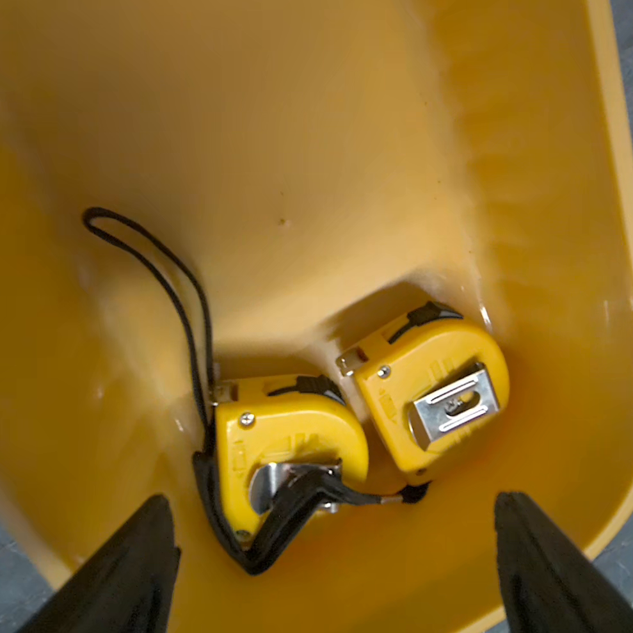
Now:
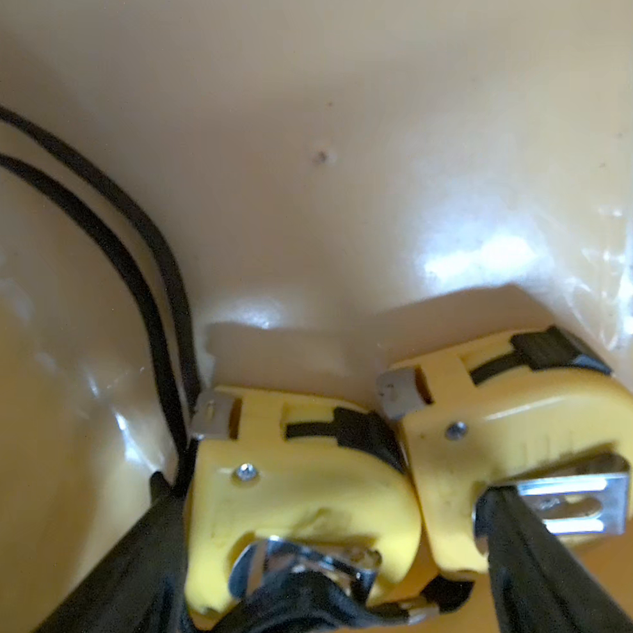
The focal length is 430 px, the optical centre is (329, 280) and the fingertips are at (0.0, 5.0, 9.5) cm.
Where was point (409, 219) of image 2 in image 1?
[336, 252]
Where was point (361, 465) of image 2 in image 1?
[318, 404]
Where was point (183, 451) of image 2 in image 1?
[207, 425]
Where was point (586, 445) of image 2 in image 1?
[461, 362]
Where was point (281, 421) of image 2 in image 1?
[264, 390]
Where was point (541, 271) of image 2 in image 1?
[418, 269]
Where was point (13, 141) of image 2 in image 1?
[130, 237]
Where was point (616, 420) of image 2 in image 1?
[473, 343]
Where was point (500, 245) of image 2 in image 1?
[391, 258]
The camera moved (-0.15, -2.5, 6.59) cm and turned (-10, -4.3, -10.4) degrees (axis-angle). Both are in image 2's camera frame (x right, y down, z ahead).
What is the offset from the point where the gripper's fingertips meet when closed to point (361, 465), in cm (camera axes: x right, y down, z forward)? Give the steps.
Match in image 1: (318, 404)
Lens distortion: small
Corrected for the turn = (318, 404) rotated by (10, 4.3, 10.4) degrees = (335, 325)
Parallax in y = 325 − 465 = -140 px
Pixels from centre = 325 − 280 = 45 px
Depth = (focal length × move down − pixels from centre × move ahead) ÷ parallax = (430 × (-2.5) − 45 × 6.59) ÷ (-140) = (-1075 − 296.55) ÷ (-140) = -1371.55 ÷ (-140) = 9.8 cm
Right of the camera ≈ 0.7 cm
Down from the camera ≈ 4.0 cm
Offset = (right, down, depth) − fingertips = (0.7, 4.0, 9.8) − (0.0, 5.0, 9.5) = (0.7, -1.0, 0.3) cm
Would the fingertips close on that exact spot? maybe
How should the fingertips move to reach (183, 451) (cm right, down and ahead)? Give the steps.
Match in image 1: (207, 425)
Lens distortion: small
Corrected for the turn = (207, 425) rotated by (10, 4.3, 10.4) degrees = (229, 324)
Parallax in y = 324 − 451 = -127 px
Pixels from centre = 324 − 280 = 44 px
Depth = (focal length × move down − pixels from centre × move ahead) ÷ parallax = (430 × (-2.5) − 44 × 6.59) ÷ (-127) = (-1075 − 289.96) ÷ (-127) = -1364.96 ÷ (-127) = 10.7 cm
Right of the camera ≈ -3.7 cm
Down from the camera ≈ 4.0 cm
Offset = (right, down, depth) − fingertips = (-3.7, 4.0, 10.7) − (0.0, 5.0, 9.5) = (-3.7, -1.0, 1.2) cm
Would the fingertips close on that exact spot? no
